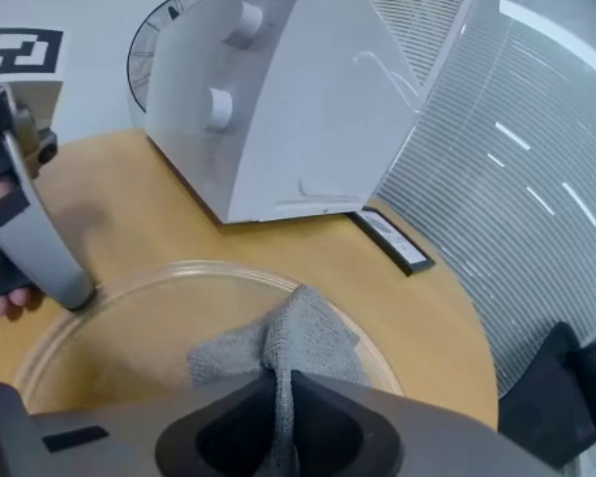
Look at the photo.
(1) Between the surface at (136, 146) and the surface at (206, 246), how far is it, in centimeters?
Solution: 34.9
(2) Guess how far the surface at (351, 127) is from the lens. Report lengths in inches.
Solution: 8.5
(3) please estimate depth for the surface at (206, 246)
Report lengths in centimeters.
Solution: 17.8
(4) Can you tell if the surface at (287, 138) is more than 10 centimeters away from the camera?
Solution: yes
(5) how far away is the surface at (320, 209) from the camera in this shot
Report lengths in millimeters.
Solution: 286
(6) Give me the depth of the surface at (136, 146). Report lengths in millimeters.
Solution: 324
